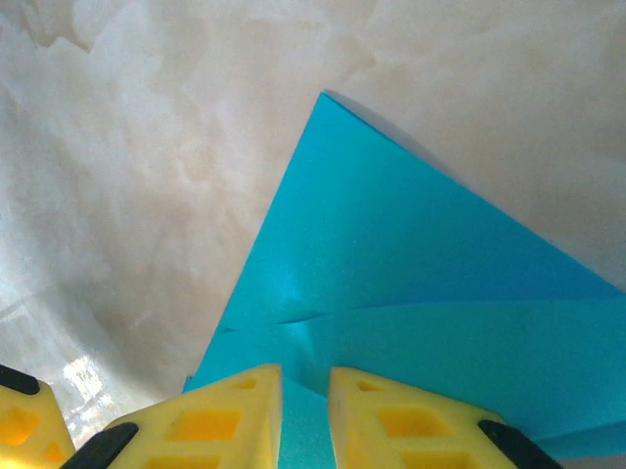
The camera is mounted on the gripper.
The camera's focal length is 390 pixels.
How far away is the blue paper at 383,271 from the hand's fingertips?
around 3.7 centimetres
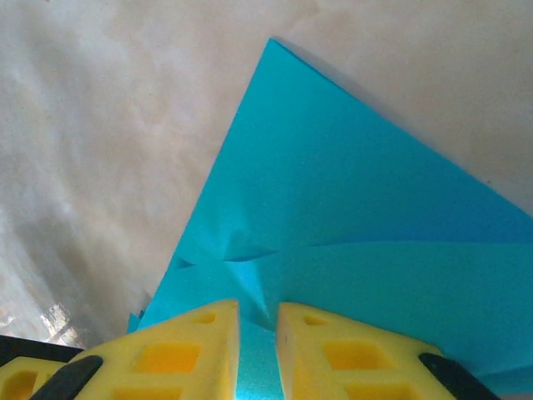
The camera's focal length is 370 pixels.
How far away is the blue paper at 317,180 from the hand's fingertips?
around 4.2 centimetres
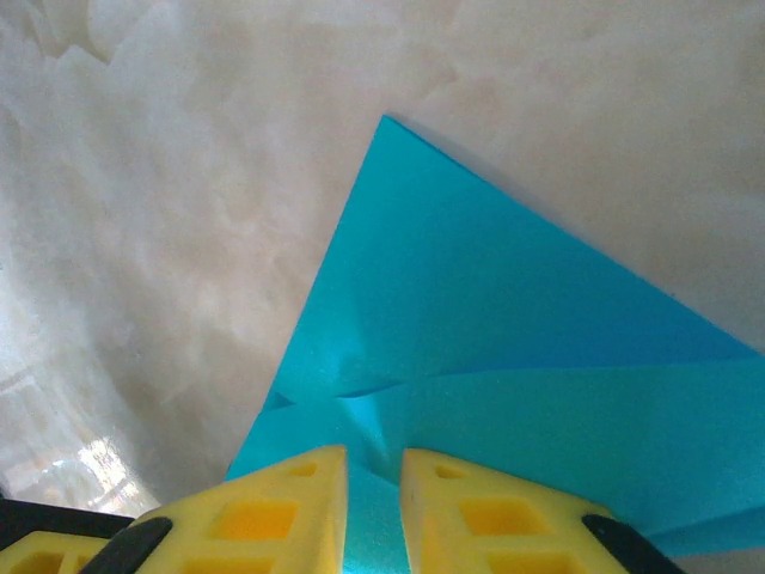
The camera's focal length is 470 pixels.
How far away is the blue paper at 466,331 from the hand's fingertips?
around 3.7 centimetres
